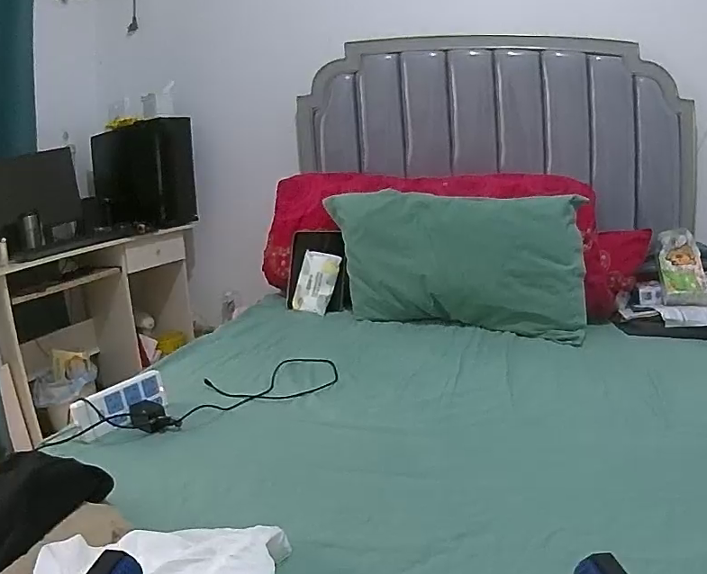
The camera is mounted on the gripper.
Tell me the distance from the camera to the green bed at (436,532). Report lengths in metres.
=> roughly 0.57 meters
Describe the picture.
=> A bedroom with a green-sheeted bed, red and green pillows, a grey padded headboard, a power strip with a black cable, and a desk with a computer on the left.
From this vantage point, how far off is the spot at pixel (537,157)? Report lengths in metres.
=> roughly 1.81 meters
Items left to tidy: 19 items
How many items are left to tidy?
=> There are 19 items left to tidy.
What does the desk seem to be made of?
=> The desk seems to be made of wood.
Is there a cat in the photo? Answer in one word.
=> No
Please estimate how far the spot at pixel (508,93) lies from the green bed at (436,532). Report lengths in metres.
=> roughly 1.60 meters
